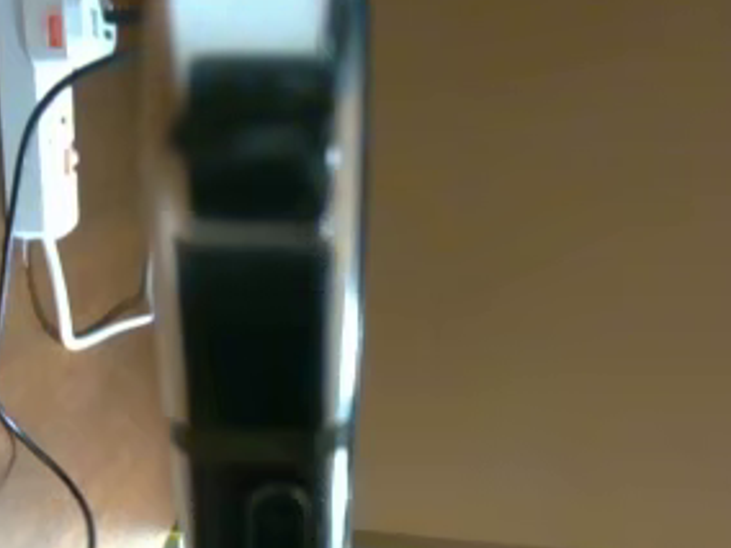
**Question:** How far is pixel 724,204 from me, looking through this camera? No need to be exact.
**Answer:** approximately 33 inches

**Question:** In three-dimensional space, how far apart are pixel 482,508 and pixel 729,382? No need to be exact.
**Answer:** approximately 11 inches

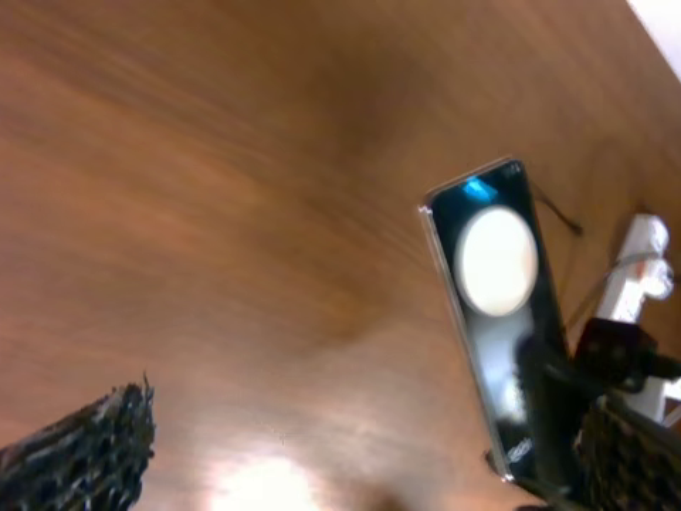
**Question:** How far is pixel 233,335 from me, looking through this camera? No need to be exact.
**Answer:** approximately 15 inches

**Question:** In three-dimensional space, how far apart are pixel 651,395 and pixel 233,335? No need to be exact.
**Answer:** approximately 12 inches

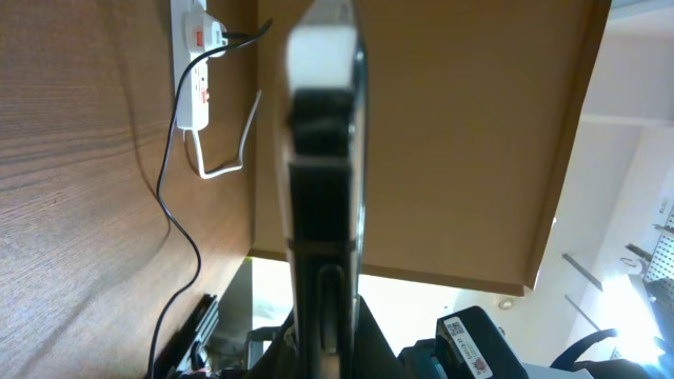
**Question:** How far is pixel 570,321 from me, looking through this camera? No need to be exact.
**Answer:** approximately 110 inches

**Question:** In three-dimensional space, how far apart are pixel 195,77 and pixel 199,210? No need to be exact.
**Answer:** approximately 9 inches

